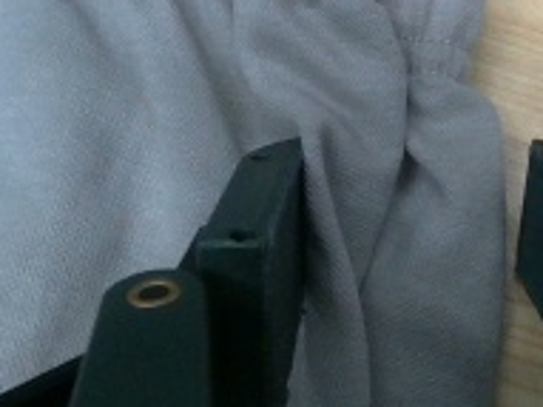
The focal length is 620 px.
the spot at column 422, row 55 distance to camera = 4.2 in
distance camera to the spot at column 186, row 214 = 3.9 in
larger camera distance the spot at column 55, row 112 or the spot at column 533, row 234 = the spot at column 55, row 112
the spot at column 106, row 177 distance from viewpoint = 4.1 in
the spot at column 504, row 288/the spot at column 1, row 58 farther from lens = the spot at column 1, row 58
